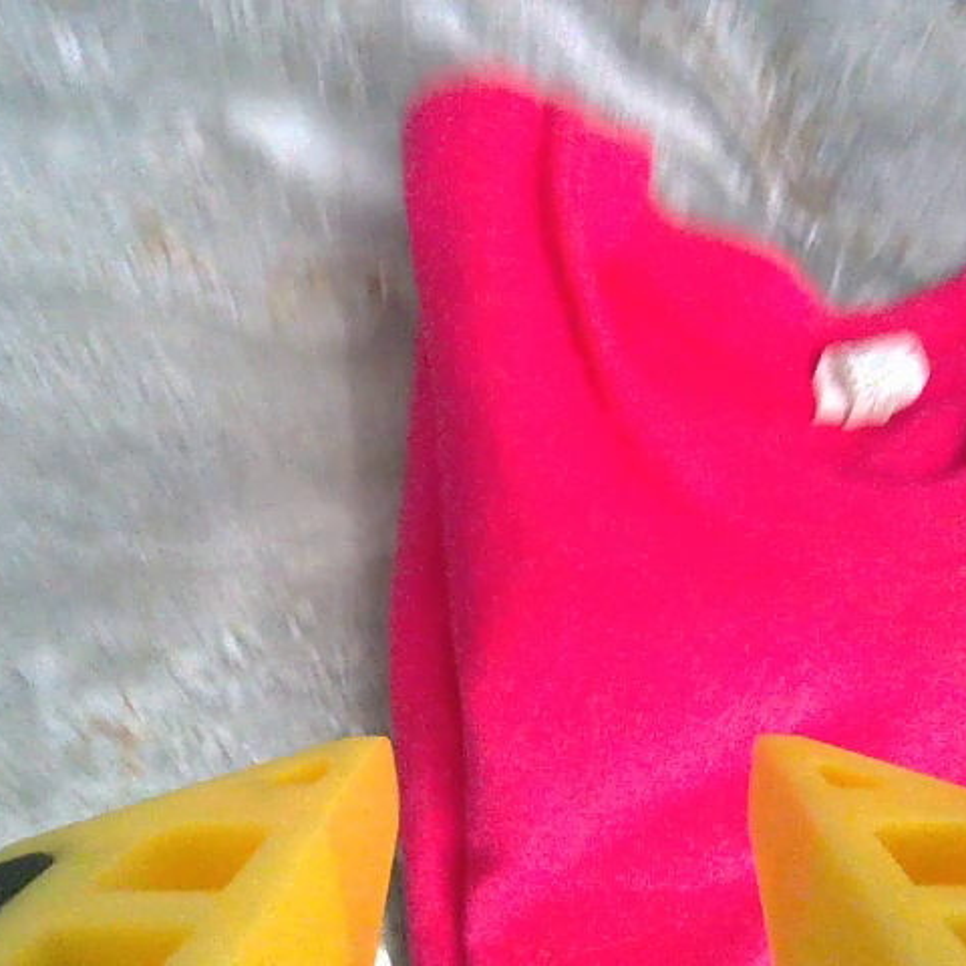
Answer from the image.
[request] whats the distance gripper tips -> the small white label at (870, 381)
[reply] Roughly 5.4 inches.
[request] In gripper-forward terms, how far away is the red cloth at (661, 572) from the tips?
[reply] Roughly 2.2 inches.
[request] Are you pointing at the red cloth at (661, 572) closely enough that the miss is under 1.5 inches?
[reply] Yes.
